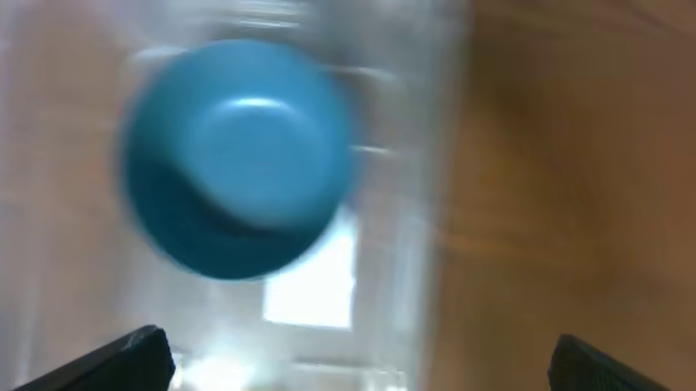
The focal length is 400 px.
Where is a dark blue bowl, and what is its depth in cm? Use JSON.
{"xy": [239, 133], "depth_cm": 33.4}
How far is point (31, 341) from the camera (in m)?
0.361
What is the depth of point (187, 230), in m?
0.301
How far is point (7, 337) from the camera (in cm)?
36.1
